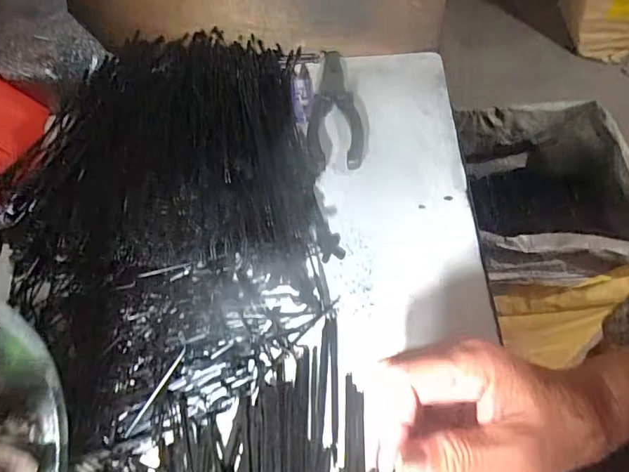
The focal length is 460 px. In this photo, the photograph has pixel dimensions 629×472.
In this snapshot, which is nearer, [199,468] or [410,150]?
[199,468]

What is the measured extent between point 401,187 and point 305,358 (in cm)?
17.2

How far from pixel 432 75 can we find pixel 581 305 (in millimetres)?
439

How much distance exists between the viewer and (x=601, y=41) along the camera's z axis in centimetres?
170.9

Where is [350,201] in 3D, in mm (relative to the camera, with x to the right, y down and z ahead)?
(31, -29, 392)

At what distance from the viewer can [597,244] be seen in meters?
0.577

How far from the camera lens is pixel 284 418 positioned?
11.40 inches

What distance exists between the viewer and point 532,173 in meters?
0.747

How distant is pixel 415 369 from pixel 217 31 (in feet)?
1.435

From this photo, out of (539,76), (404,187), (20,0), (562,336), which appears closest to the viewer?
(404,187)

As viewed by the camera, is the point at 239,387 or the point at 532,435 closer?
the point at 532,435

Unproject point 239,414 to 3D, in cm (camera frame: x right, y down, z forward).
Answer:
(-4.8, 11.2, 29.2)

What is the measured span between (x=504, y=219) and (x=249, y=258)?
21.50 inches

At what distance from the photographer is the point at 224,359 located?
0.306m

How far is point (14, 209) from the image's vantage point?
38.5 cm

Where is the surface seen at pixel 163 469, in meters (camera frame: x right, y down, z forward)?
(-0.090, 0.140, 0.276)

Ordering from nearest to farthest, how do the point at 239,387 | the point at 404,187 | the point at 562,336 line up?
the point at 239,387 → the point at 404,187 → the point at 562,336

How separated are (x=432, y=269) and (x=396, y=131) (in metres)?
0.158

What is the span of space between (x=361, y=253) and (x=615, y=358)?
0.174m

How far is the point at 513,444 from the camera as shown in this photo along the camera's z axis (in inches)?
8.38

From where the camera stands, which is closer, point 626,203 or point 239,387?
point 239,387

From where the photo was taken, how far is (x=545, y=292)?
0.652 meters

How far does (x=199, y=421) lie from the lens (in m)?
0.291
